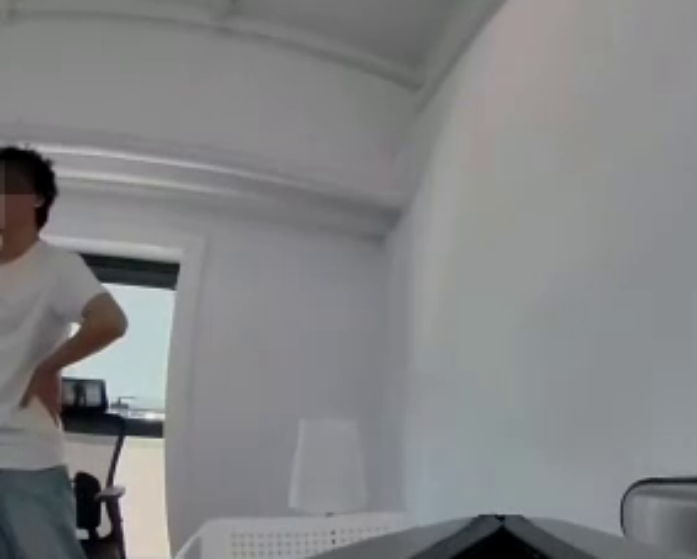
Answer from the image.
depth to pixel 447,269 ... 128.0 centimetres.
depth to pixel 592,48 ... 67.5 centimetres.
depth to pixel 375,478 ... 188.2 centimetres.
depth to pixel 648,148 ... 50.0 centimetres.
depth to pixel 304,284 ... 207.0 centimetres.
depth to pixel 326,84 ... 226.9 centimetres.
